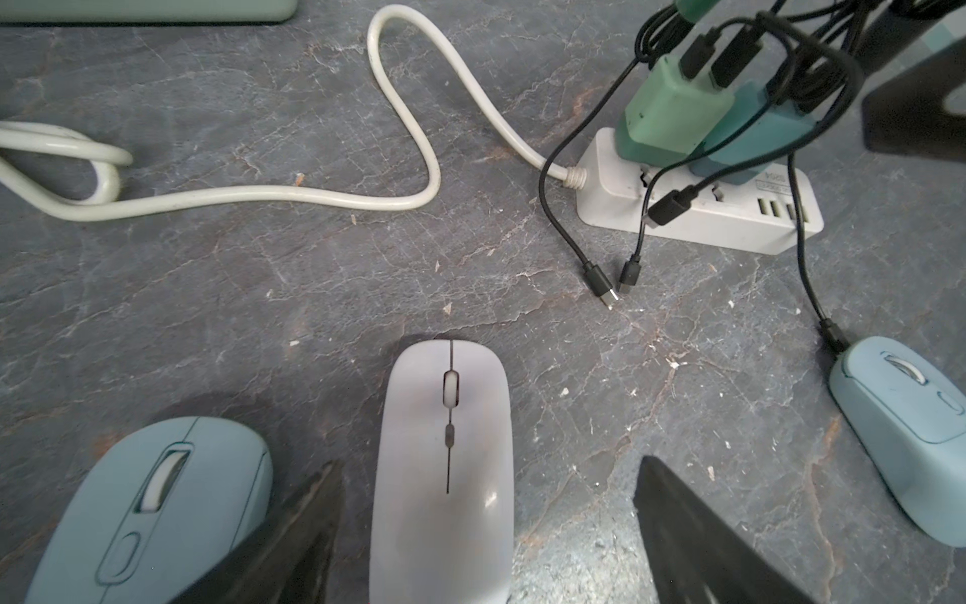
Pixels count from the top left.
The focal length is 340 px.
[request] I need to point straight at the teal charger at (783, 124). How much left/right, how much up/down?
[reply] Right by 15.1 cm, then up by 8.2 cm.
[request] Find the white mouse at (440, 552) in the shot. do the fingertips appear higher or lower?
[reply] Higher.
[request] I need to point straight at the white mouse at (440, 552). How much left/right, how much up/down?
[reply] Left by 1.7 cm, then down by 4.8 cm.
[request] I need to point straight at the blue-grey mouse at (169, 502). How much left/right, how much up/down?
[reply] Left by 10.7 cm, then down by 2.1 cm.
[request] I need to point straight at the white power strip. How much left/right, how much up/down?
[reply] Right by 15.4 cm, then up by 3.4 cm.
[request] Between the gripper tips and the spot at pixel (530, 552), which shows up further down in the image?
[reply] The spot at pixel (530, 552).
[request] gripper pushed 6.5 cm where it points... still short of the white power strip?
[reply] Yes.
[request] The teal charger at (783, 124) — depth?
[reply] 17.2 cm.
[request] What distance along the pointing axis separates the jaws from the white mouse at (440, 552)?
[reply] 0.8 cm.
